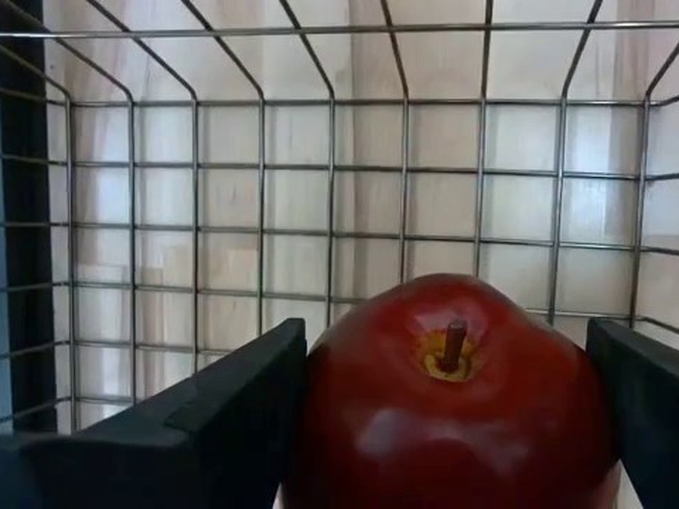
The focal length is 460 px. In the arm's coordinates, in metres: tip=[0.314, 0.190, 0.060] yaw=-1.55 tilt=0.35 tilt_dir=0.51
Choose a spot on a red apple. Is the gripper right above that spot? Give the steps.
Red apple: at (457, 419)
Where the gripper would land: (449, 338)
Gap right in the picture: about 0.004 m
Gap up in the picture: about -0.007 m
Picture right, in the arm's axes = (cos(yaw), sin(yaw)) = (cos(-1.55), sin(-1.55)) = (0.021, -1.000)
Picture up, in the arm's axes = (-sin(yaw), cos(yaw)) = (1.000, 0.021)
Move = gap right * picture right + gap up * picture up = 0.004 * (0.021, -1.000) + (-0.007) * (1.000, 0.021) = (-0.007, -0.004) m
Target = tip + move = (0.314, 0.190) + (-0.007, -0.004) = (0.307, 0.186) m
Distance to move = sqrt((-0.007)^2 + (-0.004)^2) = 0.008 m
Lined up (within 0.02 m)? 0.008 < 0.02, so yes
